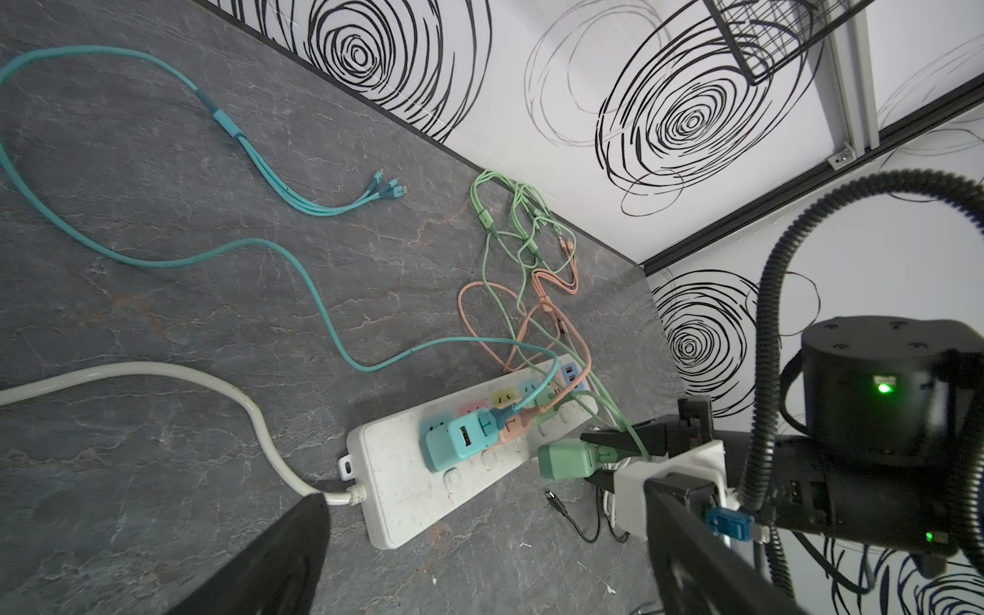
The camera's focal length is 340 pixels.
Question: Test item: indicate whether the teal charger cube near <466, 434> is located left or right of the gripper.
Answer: For the teal charger cube near <466, 434>, it's left.

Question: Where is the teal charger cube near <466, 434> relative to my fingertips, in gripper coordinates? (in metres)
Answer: Go 0.015 m to the left, 0.094 m down and 0.117 m forward.

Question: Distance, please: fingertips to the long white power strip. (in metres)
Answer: 0.173 m in a straight line.

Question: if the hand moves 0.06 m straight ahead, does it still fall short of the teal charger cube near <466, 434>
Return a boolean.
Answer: true

